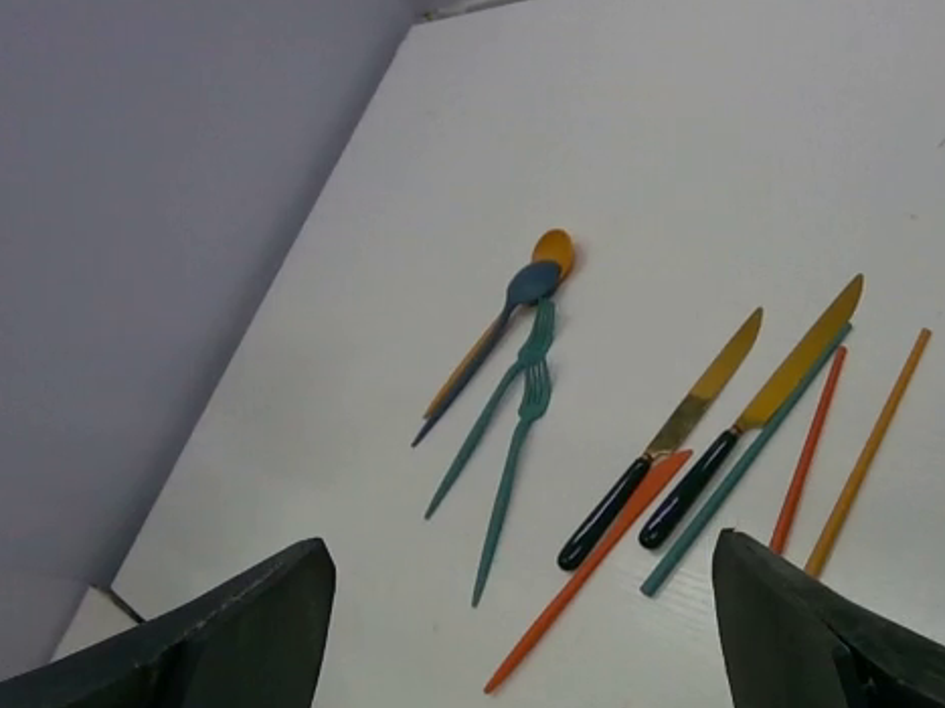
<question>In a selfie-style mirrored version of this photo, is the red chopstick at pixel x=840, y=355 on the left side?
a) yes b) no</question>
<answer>a) yes</answer>
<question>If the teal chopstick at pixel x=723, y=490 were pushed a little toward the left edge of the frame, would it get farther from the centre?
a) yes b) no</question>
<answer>b) no</answer>
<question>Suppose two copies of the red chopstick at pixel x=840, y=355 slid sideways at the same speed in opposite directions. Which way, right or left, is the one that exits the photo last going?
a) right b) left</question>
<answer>b) left</answer>
